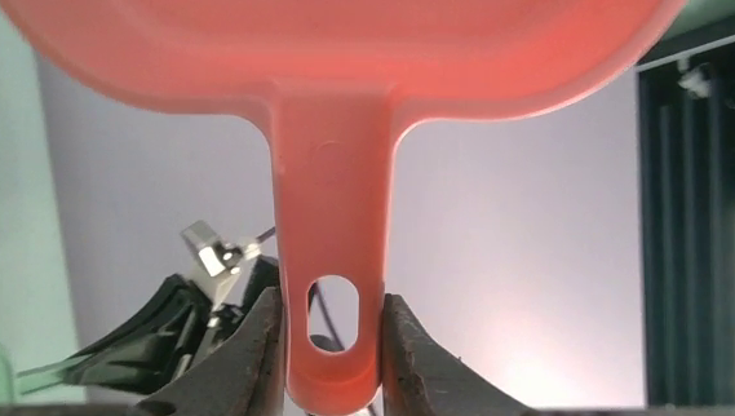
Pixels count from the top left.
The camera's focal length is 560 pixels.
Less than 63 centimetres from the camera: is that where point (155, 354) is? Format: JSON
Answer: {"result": true}
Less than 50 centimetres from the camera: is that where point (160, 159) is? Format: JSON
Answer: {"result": false}
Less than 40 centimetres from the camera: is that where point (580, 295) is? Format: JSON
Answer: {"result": false}
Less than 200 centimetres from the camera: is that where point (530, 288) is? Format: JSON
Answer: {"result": true}
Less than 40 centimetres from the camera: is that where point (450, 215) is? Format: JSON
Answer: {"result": false}
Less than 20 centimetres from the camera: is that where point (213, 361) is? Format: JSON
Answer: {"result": true}
